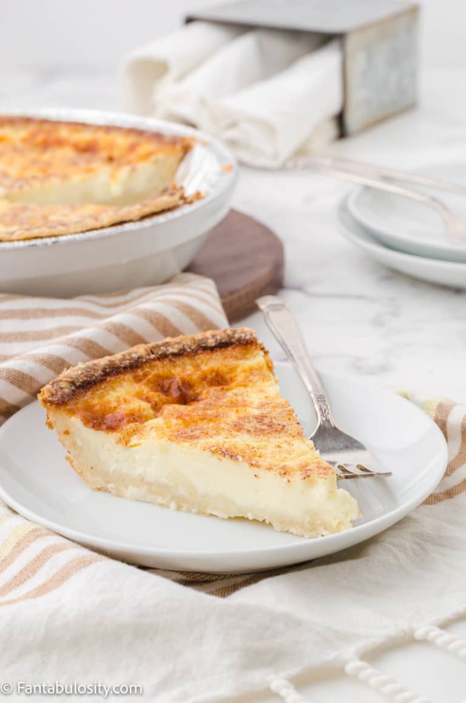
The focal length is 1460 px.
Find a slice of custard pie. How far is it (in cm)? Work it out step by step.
Location: (197, 432)
Edges: (53, 382), (355, 500)
Size in the image = √((355 − 53)² + (500 − 382)²) = 324 px
Actual size ≈ 11.6 cm
Distance from the camera = focal length × actual size ÷ size in the image = 1460 × 11.6 ÷ 324 = 52.3 cm
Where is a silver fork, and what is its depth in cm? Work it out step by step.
Location: (326, 427)
Edges: (265, 295), (358, 477)
Size in the image = √((358 − 265)² + (477 − 295)²) = 204 px
Actual size ≈ 7.6 cm
Distance from the camera = focal length × actual size ÷ size in the image = 1460 × 7.6 ÷ 204 = 54.4 cm
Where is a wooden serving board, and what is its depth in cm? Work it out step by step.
Location: (241, 262)
Edges: (236, 210), (243, 317)
Size in the image = √((243 − 236)² + (317 − 210)²) = 107 px
Actual size ≈ 5.3 cm
Distance from the camera = focal length × actual size ÷ size in the image = 1460 × 5.3 ÷ 107 = 72.3 cm
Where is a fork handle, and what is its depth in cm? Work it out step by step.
Location: (296, 351)
Edges: (267, 295), (333, 425)
Size in the image = √((333 − 267)² + (425 − 295)²) = 146 px
Actual size ≈ 5.9 cm
Distance from the camera = focal length × actual size ÷ size in the image = 1460 × 5.9 ÷ 146 = 59.0 cm
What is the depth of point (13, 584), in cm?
48.5
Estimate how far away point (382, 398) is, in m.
0.557
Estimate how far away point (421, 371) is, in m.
0.630
